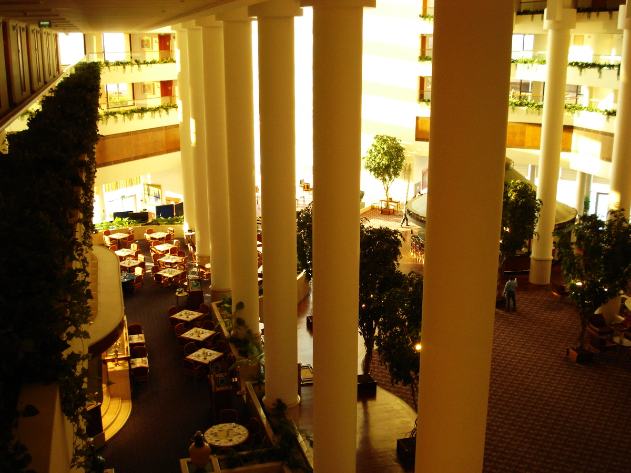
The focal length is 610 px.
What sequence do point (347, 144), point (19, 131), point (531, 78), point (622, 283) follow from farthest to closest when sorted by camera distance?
point (531, 78)
point (622, 283)
point (19, 131)
point (347, 144)

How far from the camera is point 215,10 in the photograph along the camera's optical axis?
9328 mm

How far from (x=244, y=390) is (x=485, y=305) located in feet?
26.2

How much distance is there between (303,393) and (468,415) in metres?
7.57

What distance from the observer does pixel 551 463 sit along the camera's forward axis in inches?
362

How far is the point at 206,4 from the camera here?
27.7 ft

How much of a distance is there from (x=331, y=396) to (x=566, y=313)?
9953mm

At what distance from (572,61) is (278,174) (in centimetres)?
1497

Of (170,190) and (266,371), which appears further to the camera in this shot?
(170,190)

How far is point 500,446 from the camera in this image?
960 centimetres

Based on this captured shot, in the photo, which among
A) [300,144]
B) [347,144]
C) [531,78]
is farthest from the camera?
[300,144]

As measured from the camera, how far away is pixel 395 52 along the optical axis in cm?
2414

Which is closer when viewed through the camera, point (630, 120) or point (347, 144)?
point (347, 144)

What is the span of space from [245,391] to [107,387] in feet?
8.08

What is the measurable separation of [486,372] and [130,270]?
14523 mm

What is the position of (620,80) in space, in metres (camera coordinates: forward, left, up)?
(13.39, -6.71, 3.44)

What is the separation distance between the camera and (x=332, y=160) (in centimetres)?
632

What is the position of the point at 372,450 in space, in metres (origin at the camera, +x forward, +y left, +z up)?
(9.53, -0.89, -3.36)

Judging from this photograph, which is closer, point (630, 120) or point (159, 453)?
point (159, 453)

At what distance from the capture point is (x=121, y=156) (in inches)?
853

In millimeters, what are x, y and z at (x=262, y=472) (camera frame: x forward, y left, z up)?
(8172, 710, -3176)

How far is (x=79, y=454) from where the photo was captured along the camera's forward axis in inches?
152

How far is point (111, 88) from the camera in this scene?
1123 inches
